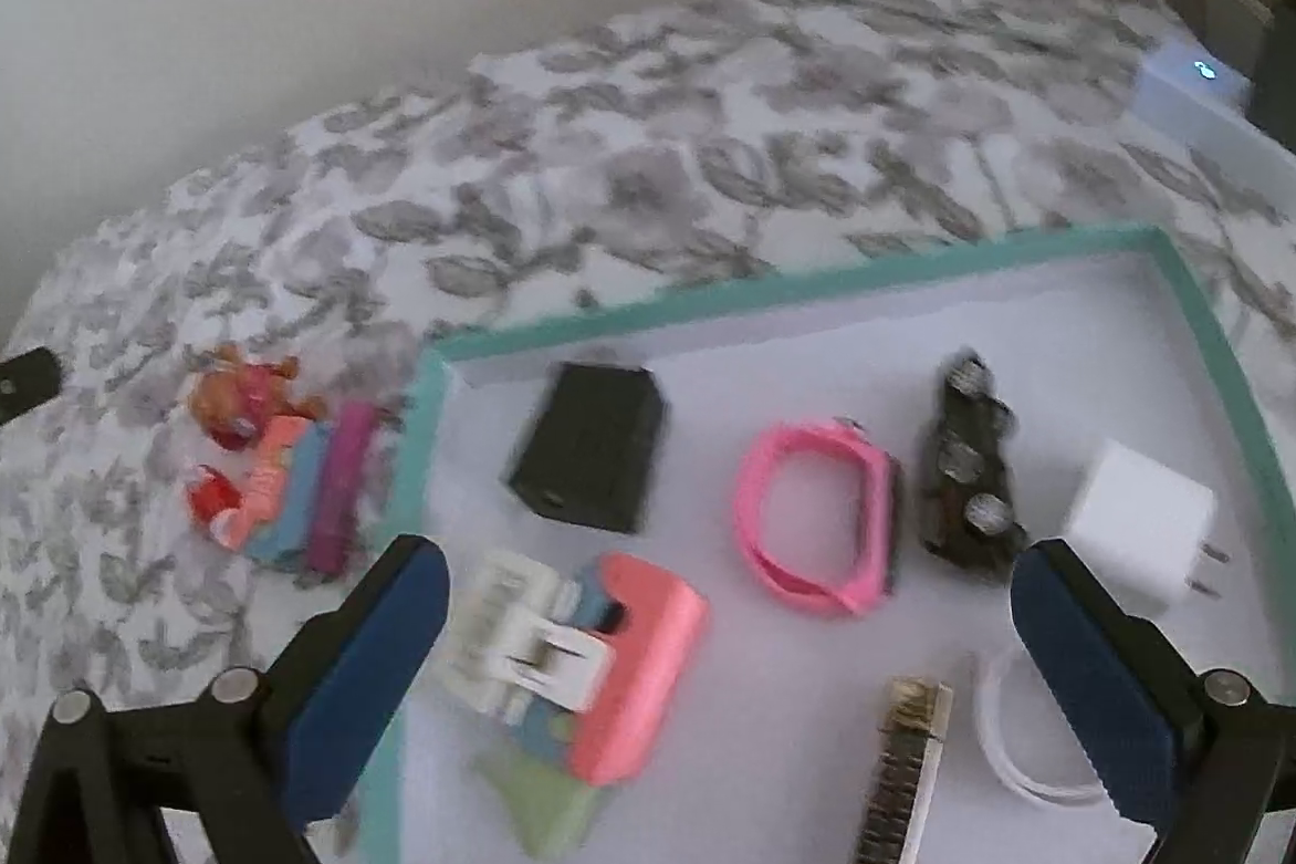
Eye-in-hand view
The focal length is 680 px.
Question: Is the pink wristband @ x=832, y=438's width under 2.5 inches? Format: JSON
Answer: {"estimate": true}

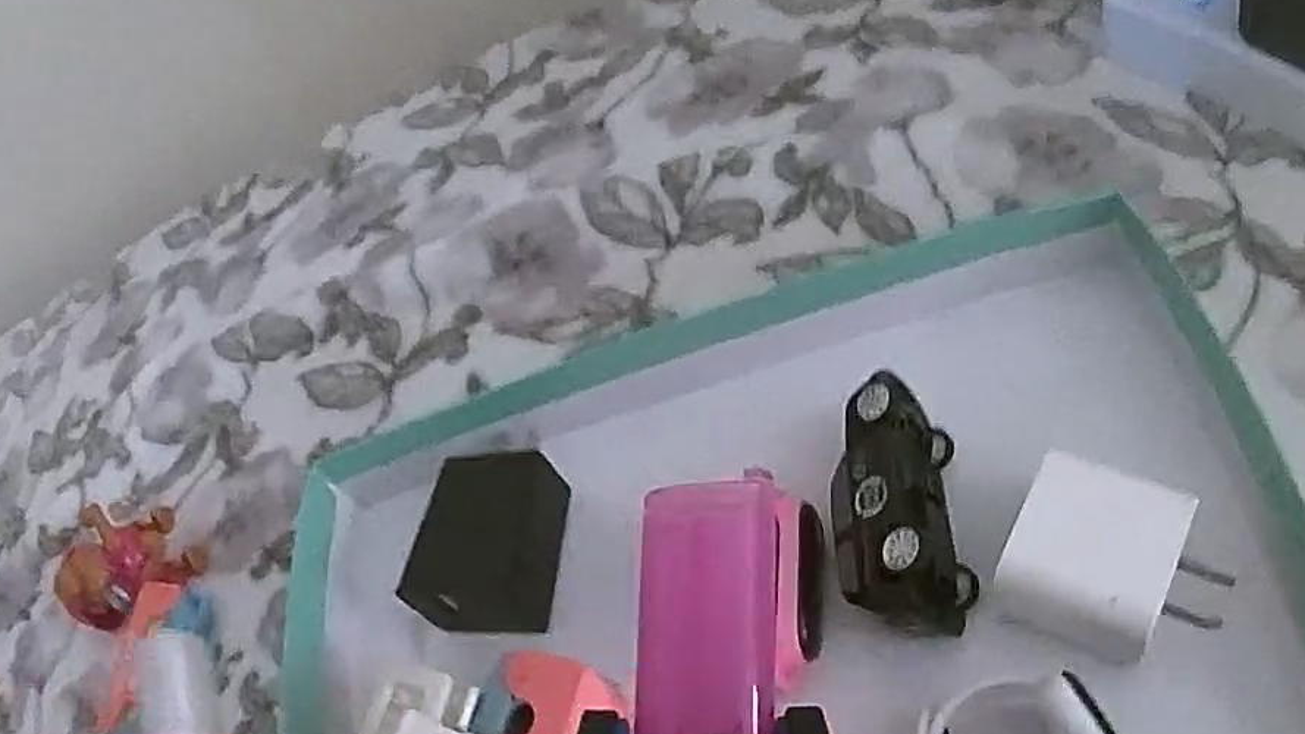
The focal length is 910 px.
Question: Is the toy car @ x=890, y=520's width under 0.6 inches? Format: JSON
Answer: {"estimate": false}

